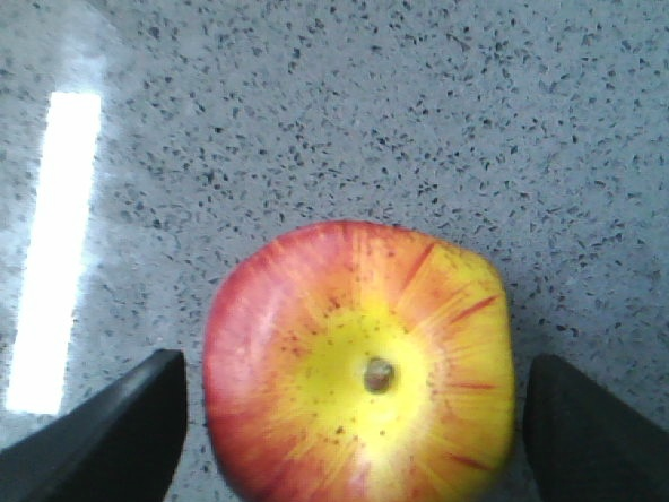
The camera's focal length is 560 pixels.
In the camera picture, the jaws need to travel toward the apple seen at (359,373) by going up.
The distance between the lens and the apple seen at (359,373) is 4.0in.
